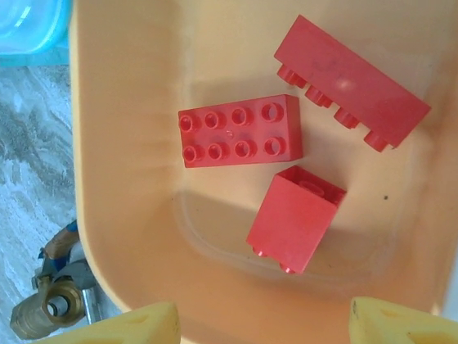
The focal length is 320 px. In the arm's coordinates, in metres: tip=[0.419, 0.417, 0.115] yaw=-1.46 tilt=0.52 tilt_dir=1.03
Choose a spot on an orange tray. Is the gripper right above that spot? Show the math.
Orange tray: pixel (105, 203)
Going straight down, the gripper lands at: (315, 256)
Offset right in the image ≈ -0.104 m
Offset up in the image ≈ 0.023 m
Image right, in the arm's axes = (cos(yaw), sin(yaw)) = (cos(-1.46), sin(-1.46)) = (0.111, -0.994)
Image up, in the arm's axes = (-sin(yaw), cos(yaw)) = (0.994, 0.111)
Move = offset right · image right + offset up · image up = -0.104 · (0.111, -0.994) + 0.023 · (0.994, 0.111) = (0.011, 0.106) m
Goal = tip + move = (0.419, 0.417) + (0.011, 0.106) = (0.430, 0.523) m
Distance to move = √(0.011² + 0.106²) = 0.107 m
Lined up (within 0.02 m)? 0.107 ≥ 0.02, so no
